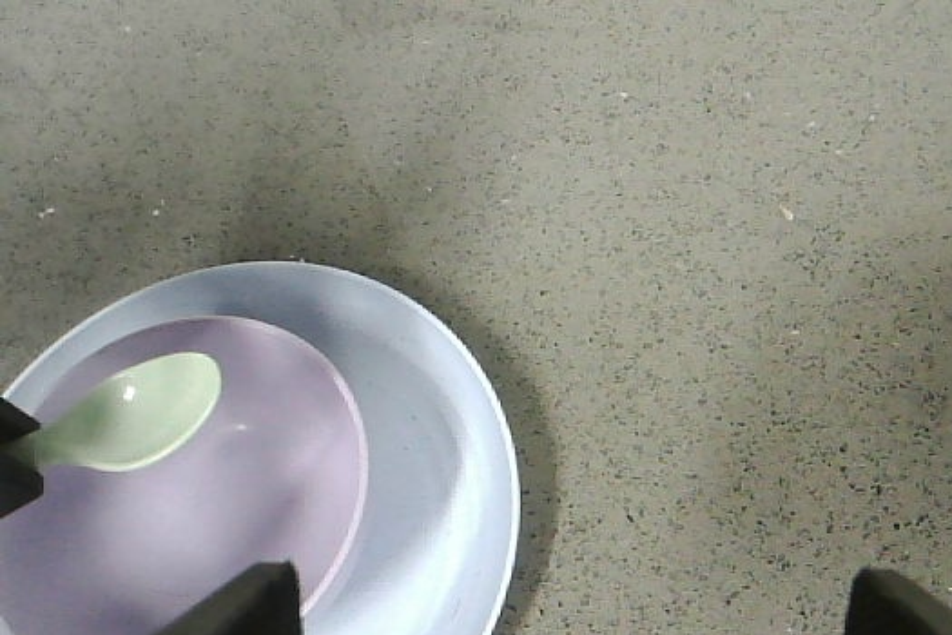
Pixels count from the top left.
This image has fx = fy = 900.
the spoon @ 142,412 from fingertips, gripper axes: 13.6 centimetres to the left, 3.5 centimetres down, 16.6 centimetres forward
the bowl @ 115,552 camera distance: 34.4 centimetres
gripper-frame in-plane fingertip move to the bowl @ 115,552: 17.4 centimetres to the left, 10.6 centimetres down
